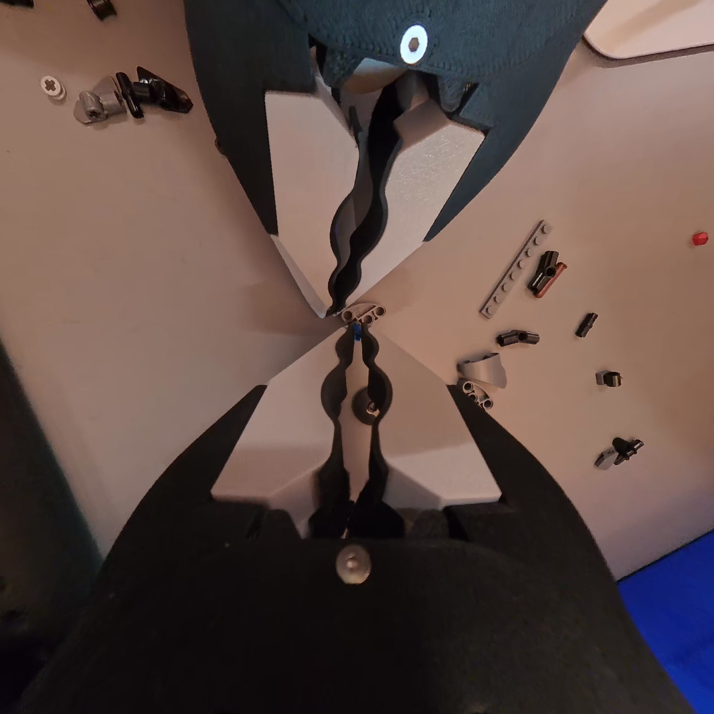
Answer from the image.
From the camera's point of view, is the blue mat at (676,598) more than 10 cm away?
yes
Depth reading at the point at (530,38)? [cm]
6.7 cm
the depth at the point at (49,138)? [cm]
13.9 cm
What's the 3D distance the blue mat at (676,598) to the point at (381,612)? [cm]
30.3 cm
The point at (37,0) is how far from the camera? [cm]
13.0 cm
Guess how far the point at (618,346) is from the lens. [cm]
20.0 cm
